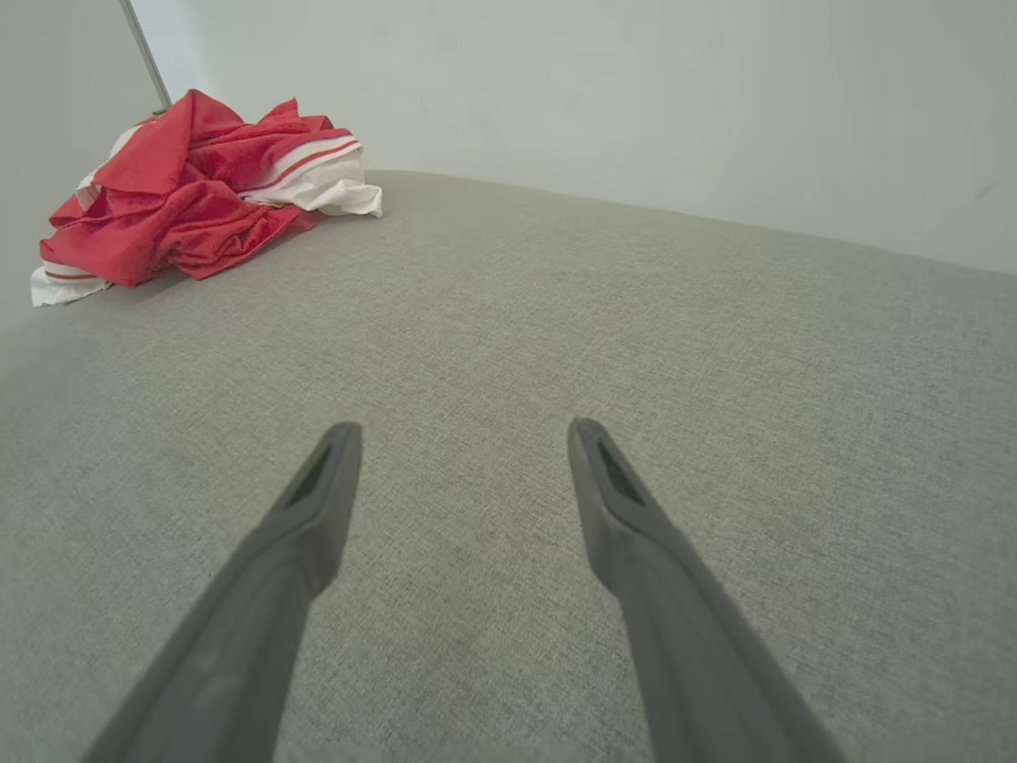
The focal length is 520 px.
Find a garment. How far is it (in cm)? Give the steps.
Position in the image: (196, 196)
Edge pixels: (159, 114), (216, 273)
Apparent size = sqrt((216 - 159)**2 + (273 - 114)**2) = 169 px
Real size ~ 12.8 cm
Distance from the camera = focal length * real size / apparent size = 520 * 12.8 / 169 = 39.4 cm
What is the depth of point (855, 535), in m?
0.162
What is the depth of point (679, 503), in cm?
17.9
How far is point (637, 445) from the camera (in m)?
0.200
